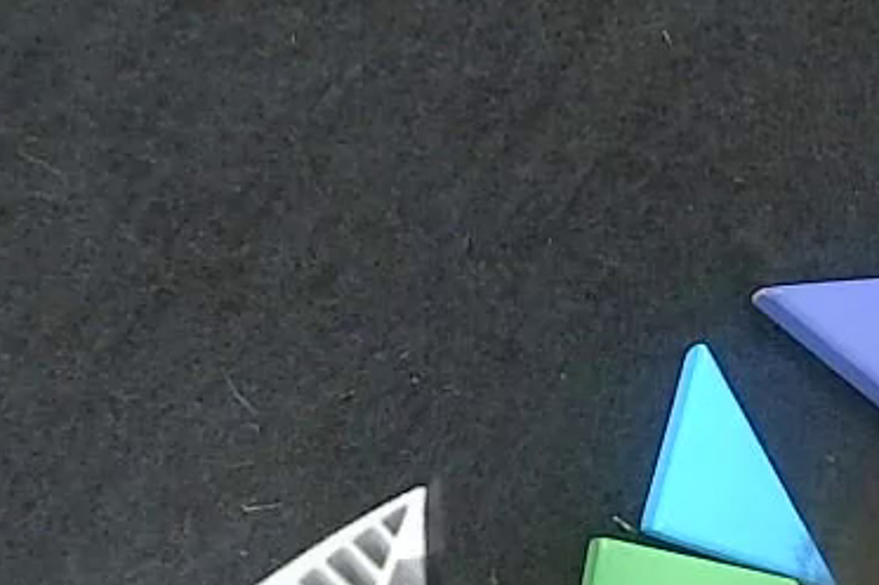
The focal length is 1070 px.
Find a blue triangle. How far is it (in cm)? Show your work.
Position in the image: (719, 501)
Edges: (643, 532), (769, 463)
Apparent size = √((769 − 643)² + (532 − 463)²) = 144 px
True size ≈ 2.5 cm
Distance = focal length × true size / apparent size = 1070 × 2.5 / 144 = 18.6 cm
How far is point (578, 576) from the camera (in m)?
0.182
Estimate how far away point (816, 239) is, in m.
0.203
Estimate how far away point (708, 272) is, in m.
0.198
